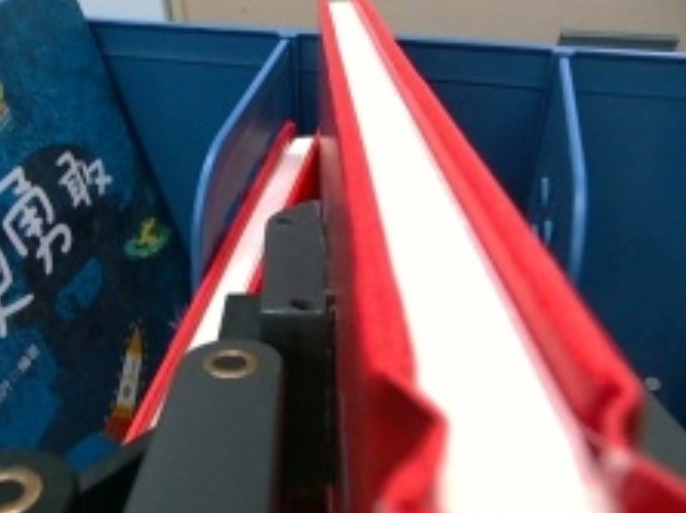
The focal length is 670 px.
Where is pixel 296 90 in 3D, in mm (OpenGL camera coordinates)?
(-15, 54, -213)

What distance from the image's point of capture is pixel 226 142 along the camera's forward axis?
16.0cm

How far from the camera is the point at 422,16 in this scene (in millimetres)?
1308

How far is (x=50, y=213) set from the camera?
202 millimetres

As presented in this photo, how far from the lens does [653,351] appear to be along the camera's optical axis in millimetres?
265

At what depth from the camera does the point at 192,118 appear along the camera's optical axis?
0.234 meters

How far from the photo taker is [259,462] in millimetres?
62

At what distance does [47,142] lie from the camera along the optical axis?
0.653ft

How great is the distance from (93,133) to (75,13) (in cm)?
3.9

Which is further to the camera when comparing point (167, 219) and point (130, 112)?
point (167, 219)

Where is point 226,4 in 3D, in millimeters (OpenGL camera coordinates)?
(-245, 528, -1355)

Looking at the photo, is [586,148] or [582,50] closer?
[582,50]

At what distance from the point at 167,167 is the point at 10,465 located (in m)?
0.200

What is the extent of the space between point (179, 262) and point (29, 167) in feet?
0.294

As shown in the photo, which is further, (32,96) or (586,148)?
(586,148)

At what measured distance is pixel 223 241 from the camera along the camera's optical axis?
16.9cm

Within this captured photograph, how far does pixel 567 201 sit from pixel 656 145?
0.074m

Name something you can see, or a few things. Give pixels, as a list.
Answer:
- red book (438,308)
